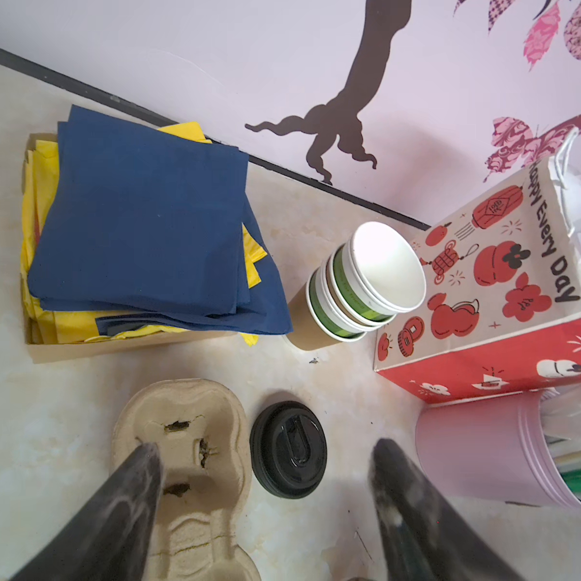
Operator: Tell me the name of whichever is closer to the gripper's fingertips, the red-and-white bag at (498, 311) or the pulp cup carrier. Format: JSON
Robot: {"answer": "pulp cup carrier"}
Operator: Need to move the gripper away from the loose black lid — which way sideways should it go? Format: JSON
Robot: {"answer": "left"}
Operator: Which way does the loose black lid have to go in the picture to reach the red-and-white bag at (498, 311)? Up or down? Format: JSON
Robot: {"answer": "up"}
